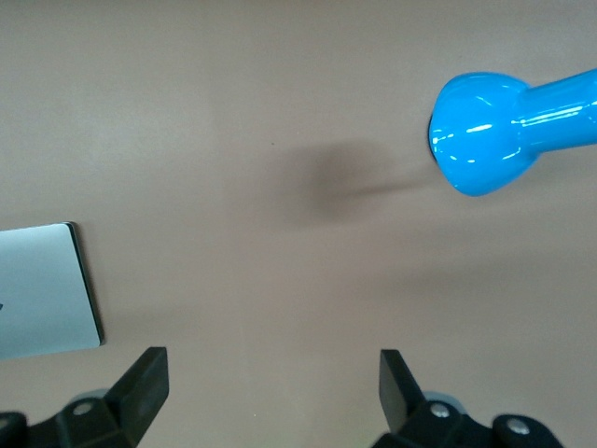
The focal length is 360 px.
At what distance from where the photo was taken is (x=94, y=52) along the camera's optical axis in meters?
0.524

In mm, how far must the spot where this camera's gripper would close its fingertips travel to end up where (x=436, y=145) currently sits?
263

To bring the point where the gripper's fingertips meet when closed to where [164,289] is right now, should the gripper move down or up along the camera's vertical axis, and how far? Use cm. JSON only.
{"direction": "down", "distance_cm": 4.5}

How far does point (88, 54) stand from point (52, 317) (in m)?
0.416

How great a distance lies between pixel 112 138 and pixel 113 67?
4.05 inches

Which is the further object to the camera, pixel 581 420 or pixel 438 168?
pixel 581 420

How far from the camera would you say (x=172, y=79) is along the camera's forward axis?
533 mm

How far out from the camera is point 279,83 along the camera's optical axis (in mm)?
538

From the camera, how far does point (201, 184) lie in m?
0.560

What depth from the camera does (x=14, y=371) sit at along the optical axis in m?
0.606

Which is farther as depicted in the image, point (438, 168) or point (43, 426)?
point (438, 168)

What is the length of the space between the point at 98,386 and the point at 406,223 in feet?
1.934

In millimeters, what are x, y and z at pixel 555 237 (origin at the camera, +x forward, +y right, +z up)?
(589, 420, -20)

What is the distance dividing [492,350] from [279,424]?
39.5cm

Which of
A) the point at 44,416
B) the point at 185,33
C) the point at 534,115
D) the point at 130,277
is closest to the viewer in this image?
the point at 534,115

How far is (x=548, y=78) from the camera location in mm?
547

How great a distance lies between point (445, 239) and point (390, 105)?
23.0 cm

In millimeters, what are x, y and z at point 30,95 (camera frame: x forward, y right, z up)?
(532, -402, 193)

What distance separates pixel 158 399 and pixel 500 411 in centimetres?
70.3

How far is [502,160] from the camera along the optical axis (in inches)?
11.94

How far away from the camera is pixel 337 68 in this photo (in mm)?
537

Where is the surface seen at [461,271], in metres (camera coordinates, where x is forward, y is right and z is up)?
(0.595, 0.265, -0.076)

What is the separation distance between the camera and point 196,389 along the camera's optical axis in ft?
2.034

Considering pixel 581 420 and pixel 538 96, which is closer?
pixel 538 96

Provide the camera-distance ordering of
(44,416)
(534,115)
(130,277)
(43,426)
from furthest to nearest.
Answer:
(44,416), (130,277), (534,115), (43,426)

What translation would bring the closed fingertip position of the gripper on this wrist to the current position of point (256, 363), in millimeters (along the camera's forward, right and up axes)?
(450, -66, -176)

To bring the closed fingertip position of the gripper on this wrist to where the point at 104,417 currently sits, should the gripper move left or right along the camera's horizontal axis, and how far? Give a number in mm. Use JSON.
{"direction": "left", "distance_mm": 46}
